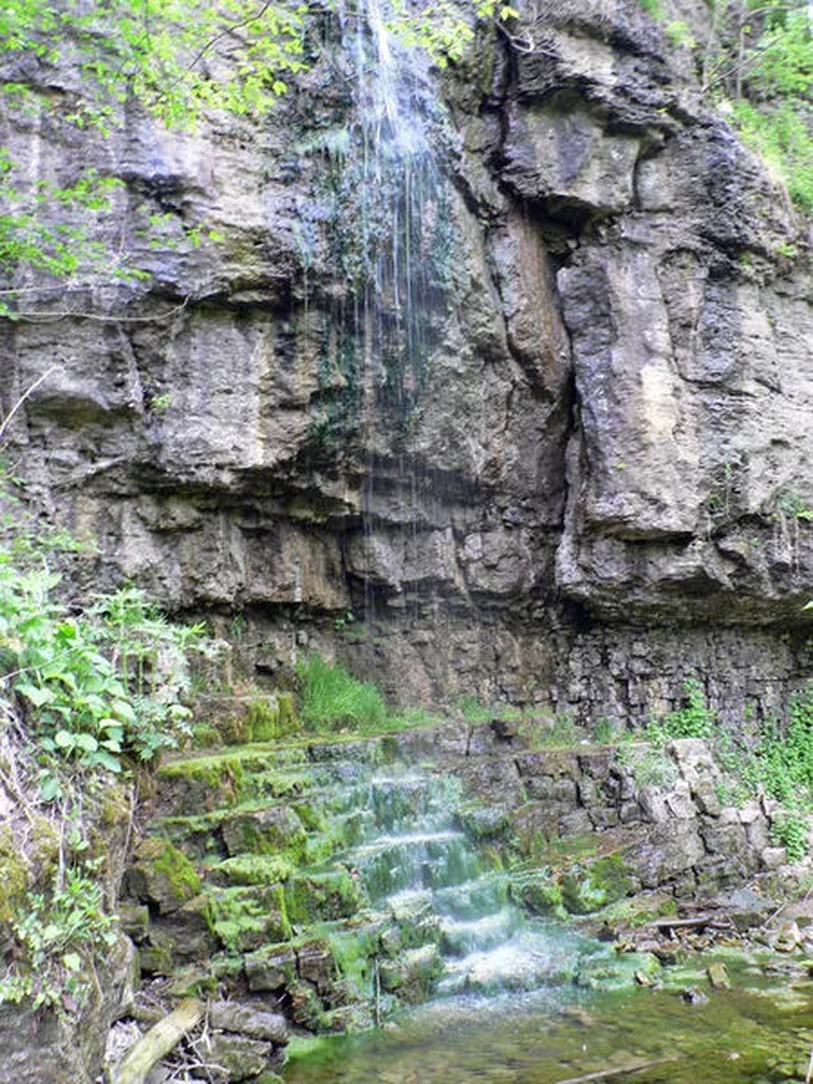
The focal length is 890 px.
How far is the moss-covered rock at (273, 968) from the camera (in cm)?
514.1
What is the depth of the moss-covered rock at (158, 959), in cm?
500.0
